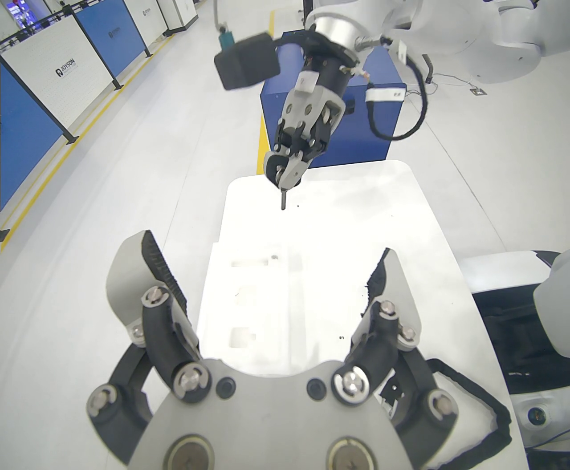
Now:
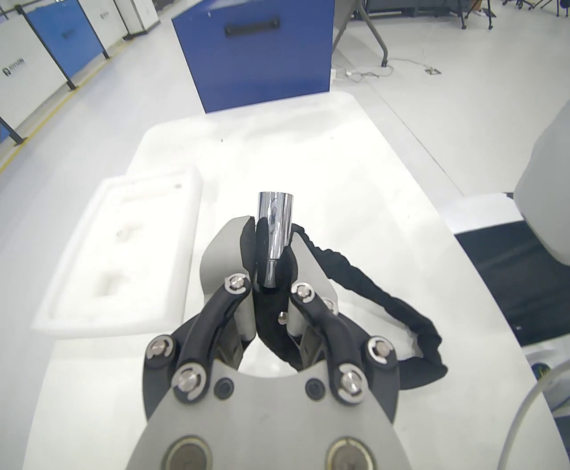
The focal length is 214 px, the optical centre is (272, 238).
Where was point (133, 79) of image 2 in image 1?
[177, 83]
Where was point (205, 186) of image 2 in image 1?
[291, 254]
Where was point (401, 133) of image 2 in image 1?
[442, 161]
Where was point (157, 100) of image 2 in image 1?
[202, 109]
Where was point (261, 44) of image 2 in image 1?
hidden
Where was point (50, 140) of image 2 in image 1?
[102, 142]
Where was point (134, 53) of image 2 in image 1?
[175, 52]
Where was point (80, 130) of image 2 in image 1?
[130, 134]
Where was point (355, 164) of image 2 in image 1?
[411, 248]
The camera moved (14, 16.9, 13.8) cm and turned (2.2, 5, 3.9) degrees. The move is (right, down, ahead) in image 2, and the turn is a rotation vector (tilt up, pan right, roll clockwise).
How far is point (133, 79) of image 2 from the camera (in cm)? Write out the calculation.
Same point in image 1: (177, 83)
Lens distortion: too large to triangulate
Depth by eye ~ 280.8 cm
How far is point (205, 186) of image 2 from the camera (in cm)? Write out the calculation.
Same point in image 1: (291, 254)
Lens distortion: small
Corrected for the turn = (291, 254) rotated by (-2.2, -5, -3.9) degrees = (274, 262)
Parallax in y = 262 - 186 = 76 px
Pixels from centre = 262 - 238 = 24 px
Depth = (focal length * move down - pixels from centre * move ahead) / parallax = (214 * 16.9 - 24 * 13.8) / 76 = (3616.6 - 331.2) / 76 = 3285.4 / 76 = 43.2 cm
